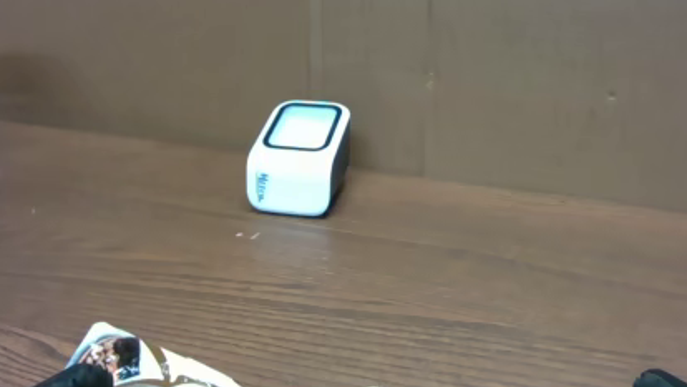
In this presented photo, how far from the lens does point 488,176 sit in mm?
621

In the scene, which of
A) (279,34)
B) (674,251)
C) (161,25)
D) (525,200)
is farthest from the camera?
(161,25)

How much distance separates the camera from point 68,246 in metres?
0.518

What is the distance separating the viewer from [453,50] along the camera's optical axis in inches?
22.88

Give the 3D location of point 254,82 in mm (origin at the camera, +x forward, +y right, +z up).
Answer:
(699, -112, 143)

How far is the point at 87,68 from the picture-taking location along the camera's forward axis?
2.656 feet

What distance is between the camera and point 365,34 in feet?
2.015

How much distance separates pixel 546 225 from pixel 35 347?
1.490 ft

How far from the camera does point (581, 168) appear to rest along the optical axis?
57.4cm

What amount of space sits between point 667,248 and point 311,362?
0.356m

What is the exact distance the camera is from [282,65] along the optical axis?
2.210 ft

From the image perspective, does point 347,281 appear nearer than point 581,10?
Yes

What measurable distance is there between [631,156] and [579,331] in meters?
0.250

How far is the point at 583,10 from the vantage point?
20.27 inches

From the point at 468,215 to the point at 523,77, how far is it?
158mm

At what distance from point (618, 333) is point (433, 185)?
0.286 m

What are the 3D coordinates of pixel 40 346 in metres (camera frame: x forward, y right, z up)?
(0.390, -0.213, -0.108)

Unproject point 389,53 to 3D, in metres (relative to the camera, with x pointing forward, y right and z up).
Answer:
(0.612, 0.053, 0.159)

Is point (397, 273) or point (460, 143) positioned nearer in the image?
point (397, 273)

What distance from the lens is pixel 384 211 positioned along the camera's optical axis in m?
0.569

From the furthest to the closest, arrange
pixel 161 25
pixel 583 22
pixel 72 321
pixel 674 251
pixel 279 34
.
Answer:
pixel 161 25
pixel 279 34
pixel 583 22
pixel 674 251
pixel 72 321

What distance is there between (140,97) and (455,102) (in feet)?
1.500

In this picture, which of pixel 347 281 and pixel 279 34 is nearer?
pixel 347 281
